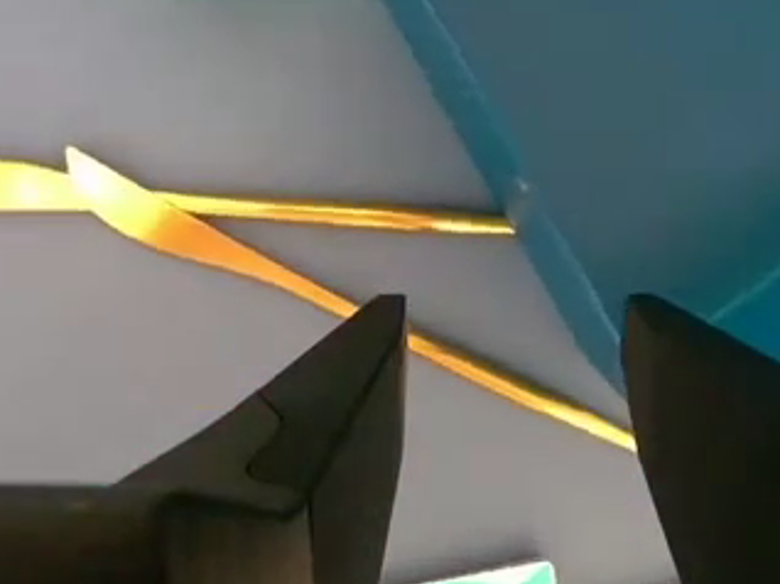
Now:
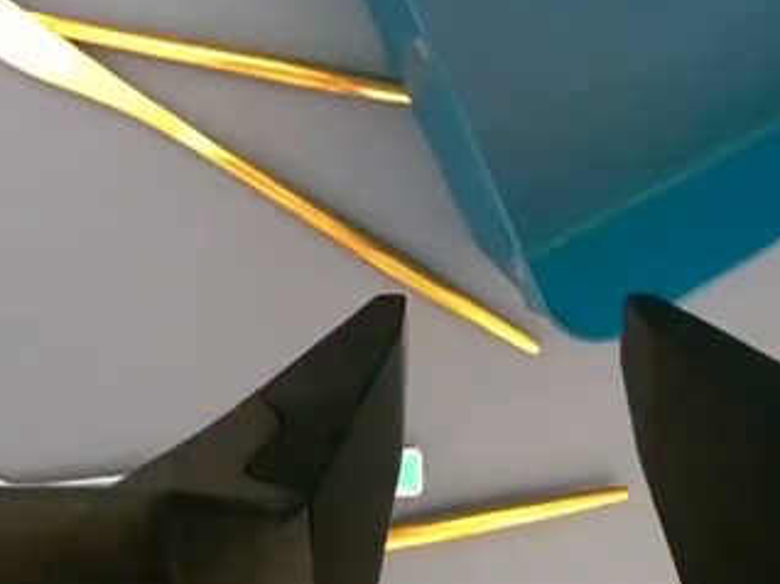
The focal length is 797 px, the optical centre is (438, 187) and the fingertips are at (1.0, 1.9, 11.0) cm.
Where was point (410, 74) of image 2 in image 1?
[512, 205]
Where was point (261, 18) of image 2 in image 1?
[367, 171]
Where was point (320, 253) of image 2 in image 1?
[447, 387]
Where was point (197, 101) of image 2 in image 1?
[311, 256]
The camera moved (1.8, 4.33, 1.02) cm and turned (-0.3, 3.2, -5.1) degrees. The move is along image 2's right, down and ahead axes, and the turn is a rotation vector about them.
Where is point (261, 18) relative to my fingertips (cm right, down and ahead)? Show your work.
Match in image 1: (367, 171)
Lens distortion: small
With the camera's turn undone = (367, 171) rotated by (0.3, -3.2, 5.1) degrees = (324, 158)
Parallax in y = 158 - 18 = 140 px
Pixels from centre = 158 - 187 = -29 px
Depth = (focal length · move down - pixels from centre · move ahead) / parallax = (797 · 4.33 - (-29) · 1.02) / 140 = (3451.01 - (-29.58)) / 140 = 3480.59 / 140 = 24.9 cm
Right of the camera = (x - centre x) · depth / focal length = (261 - 438) · 24.9 / 797 = -5.5 cm
Down from the camera = (y - centre y) · depth / focal length = (18 - 187) · 24.9 / 797 = -5.3 cm
From the fingertips = (right, down, depth) - fingertips = (-5.5, -5.3, 24.9) - (1.0, 1.9, 11.0) = (-6.5, -7.2, 13.9) cm
Between the fingers? no
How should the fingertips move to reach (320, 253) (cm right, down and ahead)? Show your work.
Match in image 1: (447, 387)
Lens distortion: small
With the camera's turn undone = (447, 387) rotated by (0.3, -3.2, 5.1) degrees = (385, 381)
Parallax in y = 381 - 253 = 128 px
Pixels from centre = 381 - 187 = 194 px
Depth = (focal length · move down - pixels from centre · move ahead) / parallax = (797 · 4.33 - 194 · 1.02) / 128 = (3451.01 - 197.88) / 128 = 3253.13 / 128 = 25.4 cm
Right of the camera = (x - centre x) · depth / focal length = (320 - 438) · 25.4 / 797 = -3.8 cm
Down from the camera = (y - centre y) · depth / focal length = (253 - 187) · 25.4 / 797 = 2.1 cm
From the fingertips = (right, down, depth) - fingertips = (-3.8, 2.1, 25.4) - (1.0, 1.9, 11.0) = (-4.8, 0.2, 14.4) cm
Between the fingers? no
